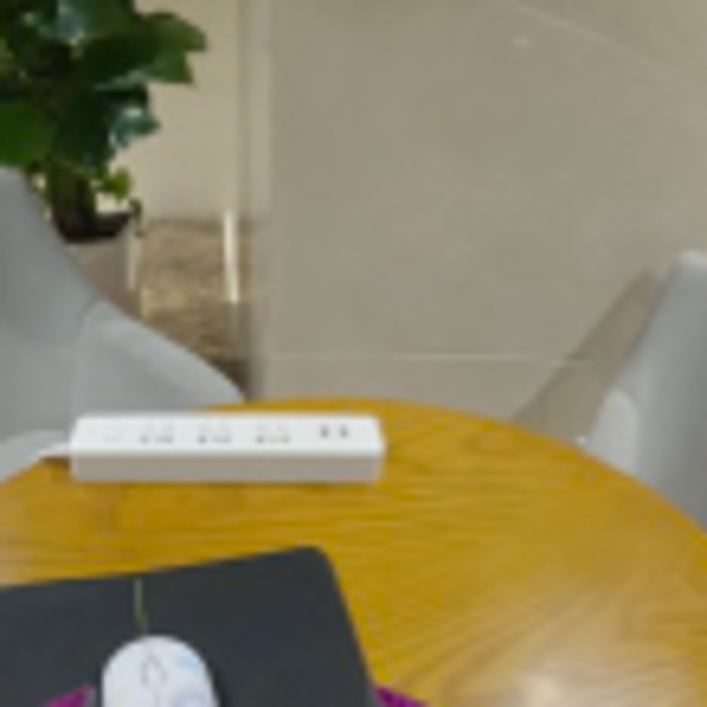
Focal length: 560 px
For the surface at (112, 555) and the surface at (356, 73), whose distance to the camera is larger? Answer in a sentence. Answer: The surface at (356, 73) lies farther out.
What's the camera's distance to the surface at (343, 241) (mm)? Tell me briefly. Answer: Somewhere near 839 millimeters.
In terms of distance from the camera, by what margin does the surface at (208, 228) exceed the surface at (196, 41) (mm)? Answer in a sentence. Answer: The surface at (208, 228) is 2066 millimeters farther back.
Give me the depth of the surface at (536, 86). (in mm) Answer in a sentence. Answer: I'd estimate 762 millimeters.
What's the 3D distance the surface at (176, 620) to the surface at (112, 555) (mm)? Tell me briefly. Answer: Just about 70 millimeters.
How far is the surface at (196, 41) away from the surface at (343, 241) (mm)? Answer in a sentence. Answer: That's roughly 870 millimeters.
At what distance from the camera does the surface at (176, 620) appear (mm)? Tell me briefly. Answer: About 295 millimeters.
